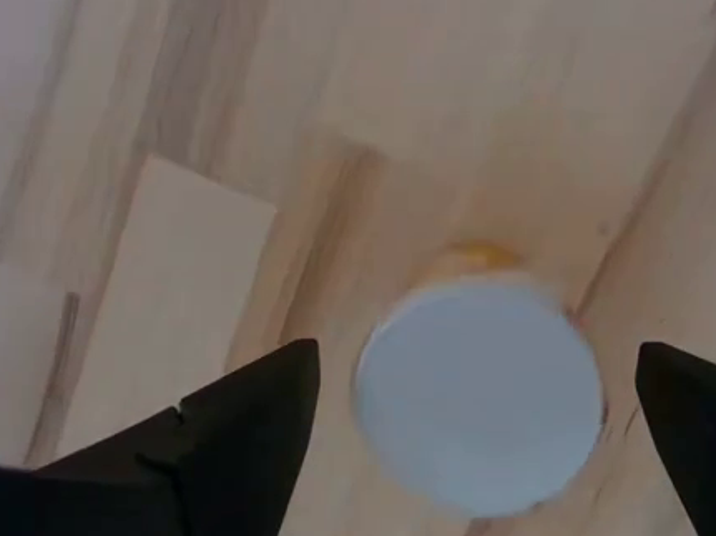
How far do I need to slide sideways to line up with the white cap near (479,394) in metres? Left: 0.003 metres.
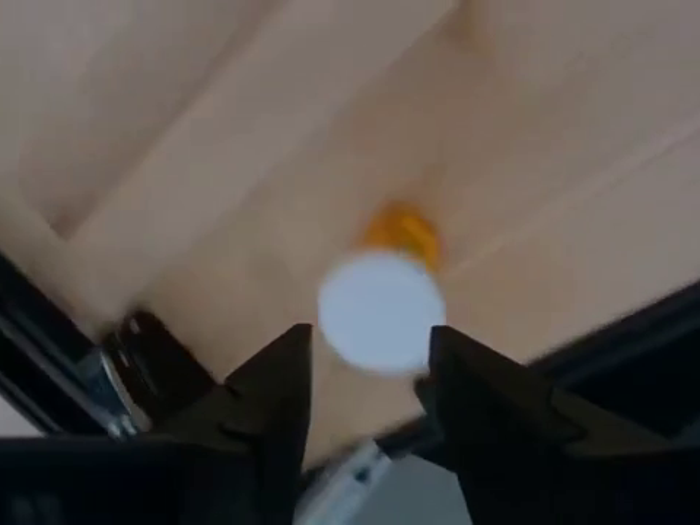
How far do I need to slide sideways to line up with the white cap near (381,309) in metres? Right: 0.008 metres.
